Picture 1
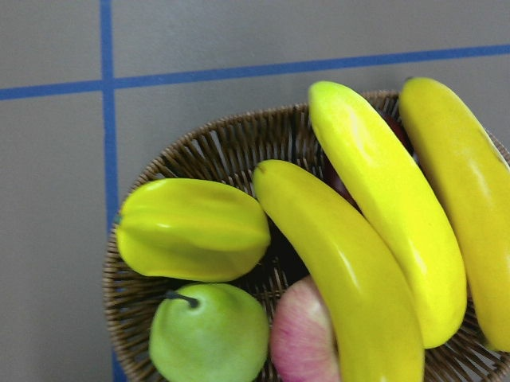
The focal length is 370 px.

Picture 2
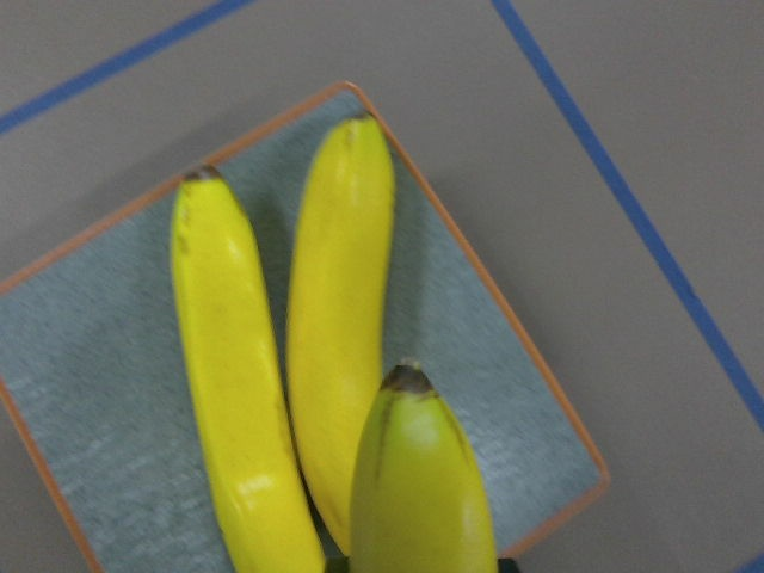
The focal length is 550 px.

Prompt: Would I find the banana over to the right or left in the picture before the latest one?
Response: Right

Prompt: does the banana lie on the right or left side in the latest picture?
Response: Left

